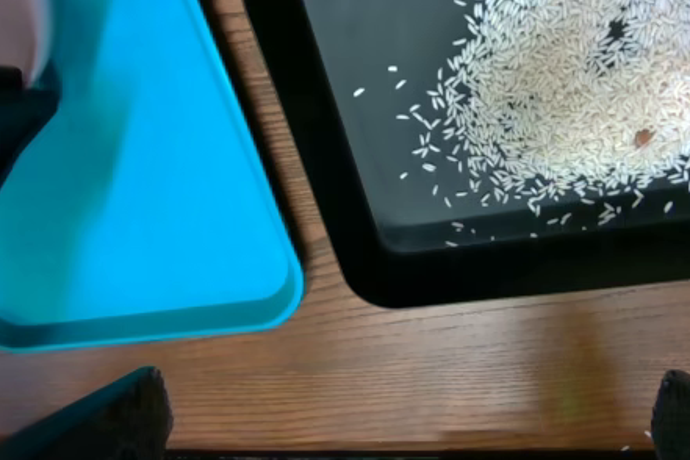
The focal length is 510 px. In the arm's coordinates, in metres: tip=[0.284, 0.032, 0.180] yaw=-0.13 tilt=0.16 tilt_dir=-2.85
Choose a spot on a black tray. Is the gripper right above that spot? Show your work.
Black tray: pixel (387, 219)
Spot straight below the gripper: (466, 107)
Error right in the image ≈ -0.041 m
Error up in the image ≈ -0.070 m
Image right, in the arm's axes = (cos(yaw), sin(yaw)) = (cos(-0.13), sin(-0.13)) = (0.992, -0.130)
Image up, in the arm's axes = (-sin(yaw), cos(yaw)) = (0.130, 0.992)
Move = error right · image right + error up · image up = -0.041 · (0.992, -0.130) + (-0.070) · (0.130, 0.992) = (-0.050, -0.064) m
Target = tip + move = (0.284, 0.032) + (-0.050, -0.064) = (0.234, -0.032) m
Length of the move = √((-0.050)² + (-0.064)²) = 0.081 m
Lined up (within 0.02 m)? 0.081 ≥ 0.02, so no
